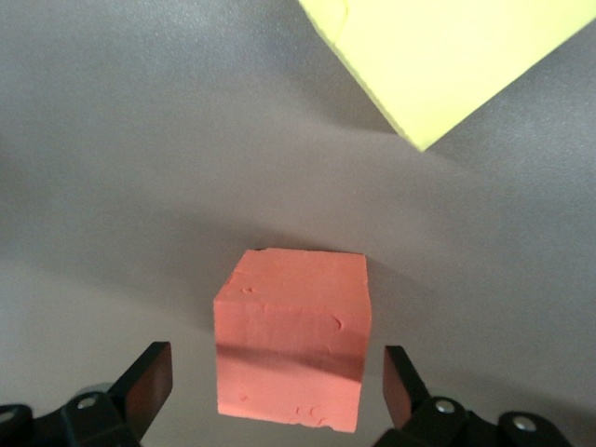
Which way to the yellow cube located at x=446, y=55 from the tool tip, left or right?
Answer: Right.
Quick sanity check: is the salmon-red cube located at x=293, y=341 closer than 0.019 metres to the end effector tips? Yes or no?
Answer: No.
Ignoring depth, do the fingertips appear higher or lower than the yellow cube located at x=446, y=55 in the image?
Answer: Lower.
